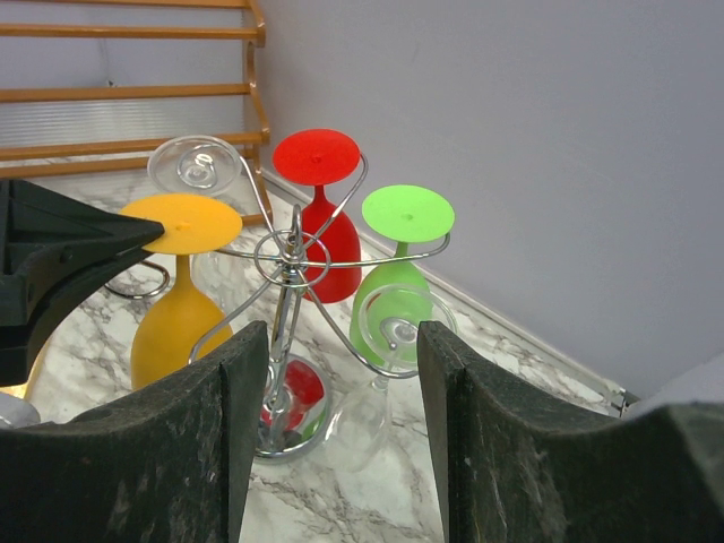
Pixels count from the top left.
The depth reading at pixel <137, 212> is 11.1 inches.
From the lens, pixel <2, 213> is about 7.5 inches away.
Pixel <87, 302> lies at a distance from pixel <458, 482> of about 26.4 inches.
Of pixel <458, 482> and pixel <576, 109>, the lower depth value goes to pixel <458, 482>.
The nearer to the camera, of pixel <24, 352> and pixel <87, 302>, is pixel <24, 352>.
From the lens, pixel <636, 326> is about 24.9 inches away.
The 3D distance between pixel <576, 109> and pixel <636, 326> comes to 13.0 inches.
